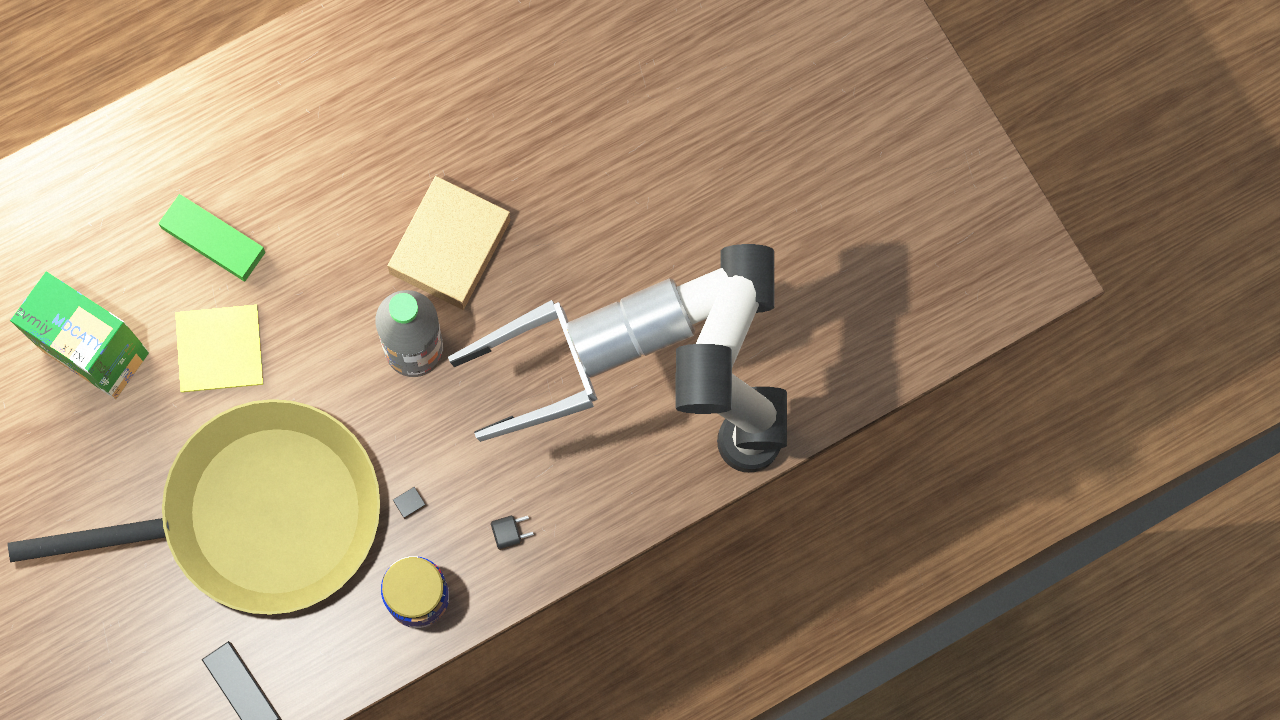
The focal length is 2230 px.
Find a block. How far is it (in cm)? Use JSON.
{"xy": [212, 237], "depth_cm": 254.4}
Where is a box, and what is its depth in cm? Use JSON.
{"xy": [80, 335], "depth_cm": 237.5}
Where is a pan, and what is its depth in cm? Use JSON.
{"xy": [256, 509], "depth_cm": 250.4}
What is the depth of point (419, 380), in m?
2.55
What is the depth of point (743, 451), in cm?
250.1
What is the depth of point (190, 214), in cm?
254.8
